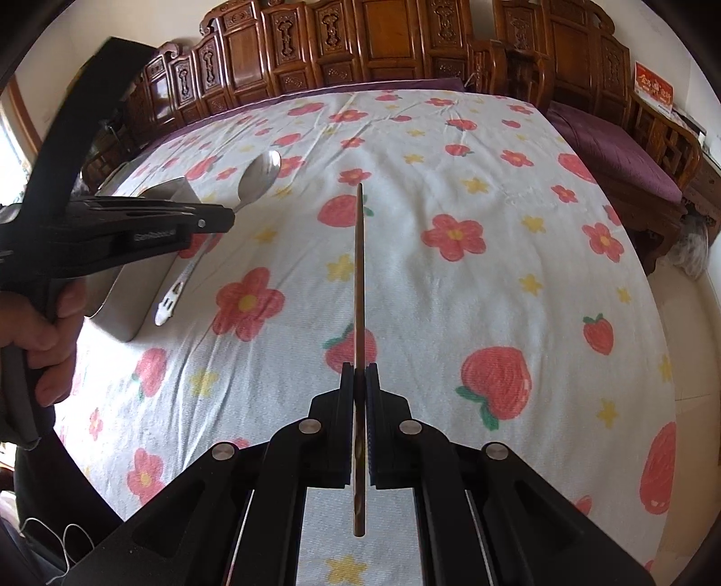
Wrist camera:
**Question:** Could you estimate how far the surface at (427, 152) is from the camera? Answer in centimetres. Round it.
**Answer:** 30 cm

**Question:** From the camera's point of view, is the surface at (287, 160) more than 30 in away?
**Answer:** no

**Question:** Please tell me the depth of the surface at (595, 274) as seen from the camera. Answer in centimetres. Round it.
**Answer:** 18 cm

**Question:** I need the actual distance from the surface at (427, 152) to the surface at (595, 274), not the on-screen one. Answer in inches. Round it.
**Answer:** 9 in

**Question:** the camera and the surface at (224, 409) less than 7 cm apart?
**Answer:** no

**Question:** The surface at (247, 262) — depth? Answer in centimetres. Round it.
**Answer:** 24 cm

